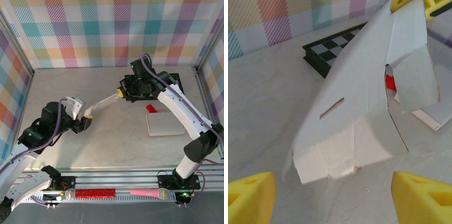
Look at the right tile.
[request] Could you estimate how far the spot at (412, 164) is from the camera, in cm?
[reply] 40.0 cm
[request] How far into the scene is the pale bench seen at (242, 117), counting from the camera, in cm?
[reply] 43.5 cm
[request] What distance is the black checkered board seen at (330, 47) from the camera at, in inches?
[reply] 22.2 in
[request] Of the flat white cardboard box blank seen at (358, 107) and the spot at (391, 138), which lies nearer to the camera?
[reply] The spot at (391, 138)
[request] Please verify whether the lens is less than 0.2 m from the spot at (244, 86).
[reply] No
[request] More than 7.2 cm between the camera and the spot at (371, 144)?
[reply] Yes
